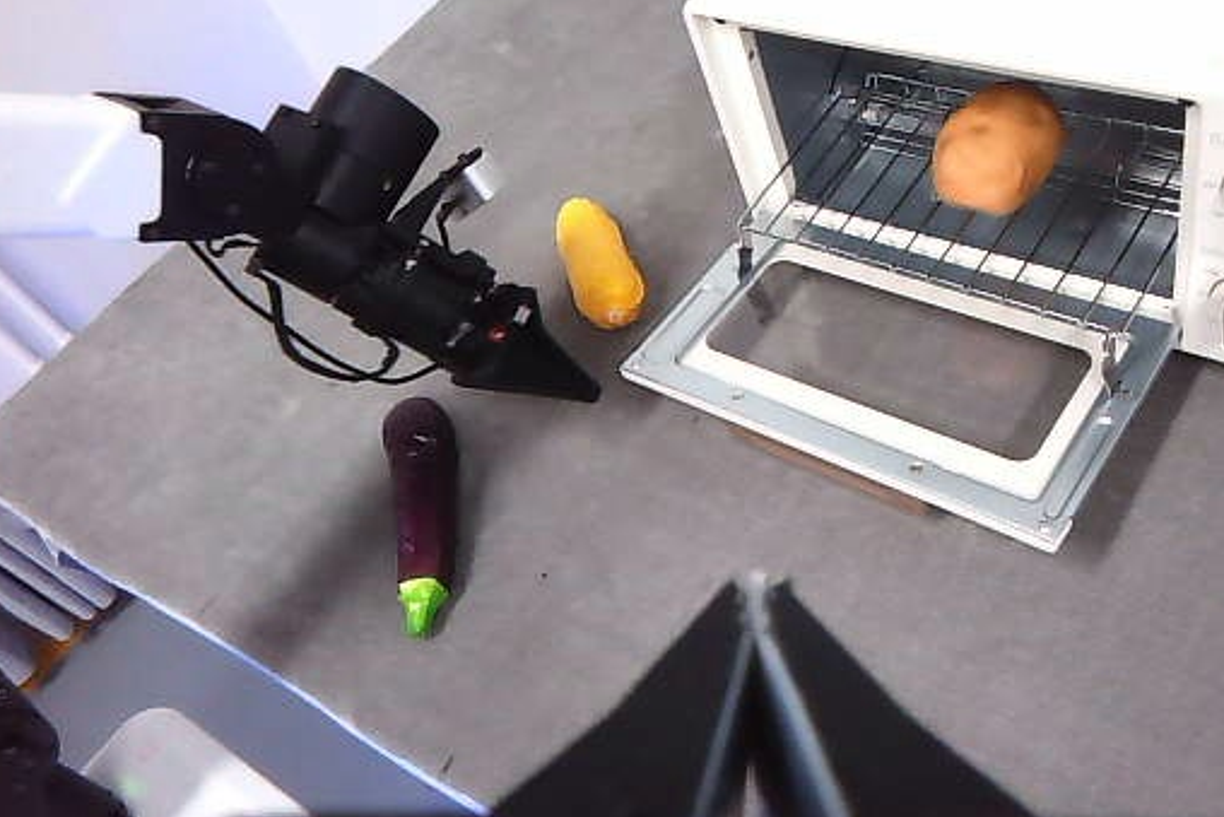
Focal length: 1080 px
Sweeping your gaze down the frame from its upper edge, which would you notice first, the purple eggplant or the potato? the potato
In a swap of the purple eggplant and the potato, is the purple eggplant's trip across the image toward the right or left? right
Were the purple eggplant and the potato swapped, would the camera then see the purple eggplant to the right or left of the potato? right
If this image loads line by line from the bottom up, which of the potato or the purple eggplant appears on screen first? the purple eggplant
